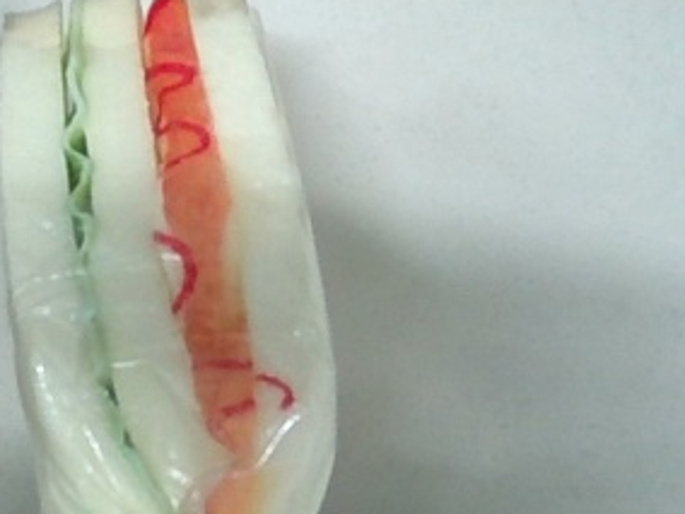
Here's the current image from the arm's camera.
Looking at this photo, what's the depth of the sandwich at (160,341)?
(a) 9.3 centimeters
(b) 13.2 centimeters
b

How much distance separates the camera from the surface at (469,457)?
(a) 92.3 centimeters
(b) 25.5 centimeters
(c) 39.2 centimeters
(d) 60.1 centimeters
b

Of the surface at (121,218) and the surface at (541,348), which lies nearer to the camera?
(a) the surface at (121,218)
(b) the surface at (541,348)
a

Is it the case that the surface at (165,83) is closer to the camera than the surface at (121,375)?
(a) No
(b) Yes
a

